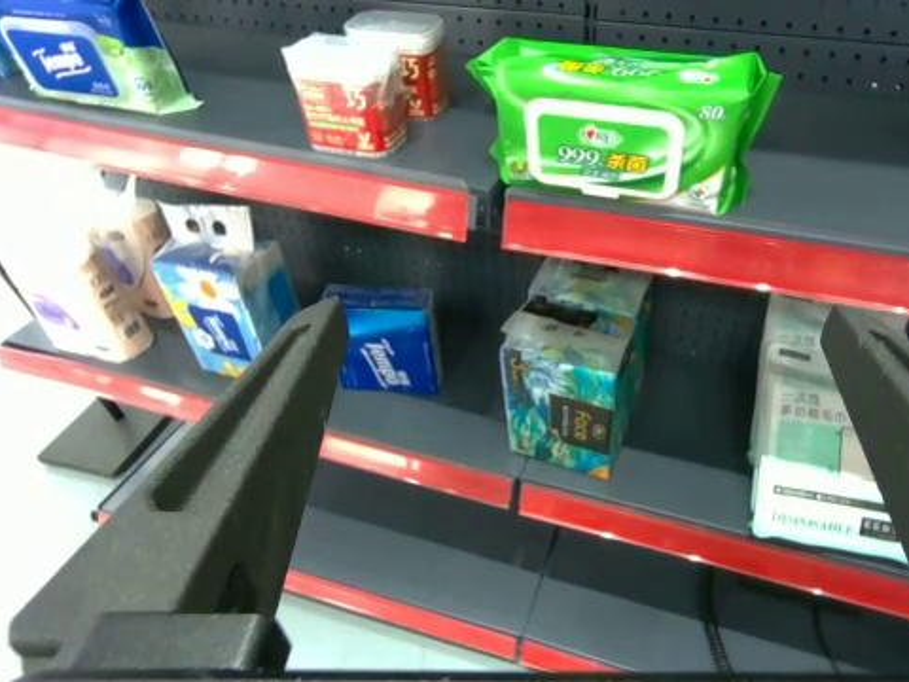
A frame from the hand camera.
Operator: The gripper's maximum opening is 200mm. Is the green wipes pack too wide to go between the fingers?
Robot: no
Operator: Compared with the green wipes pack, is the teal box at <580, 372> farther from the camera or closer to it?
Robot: farther
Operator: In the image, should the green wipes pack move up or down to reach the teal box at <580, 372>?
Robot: down
